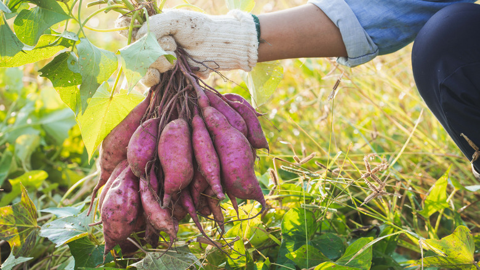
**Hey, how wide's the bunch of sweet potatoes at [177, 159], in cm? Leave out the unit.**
23.9

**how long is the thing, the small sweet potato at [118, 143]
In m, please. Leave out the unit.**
0.183

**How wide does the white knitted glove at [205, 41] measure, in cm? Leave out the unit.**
9.2

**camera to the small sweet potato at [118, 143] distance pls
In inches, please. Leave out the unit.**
22.7

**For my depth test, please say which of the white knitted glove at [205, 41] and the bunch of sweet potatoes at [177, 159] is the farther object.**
white knitted glove

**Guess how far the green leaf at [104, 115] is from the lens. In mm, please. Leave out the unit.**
575

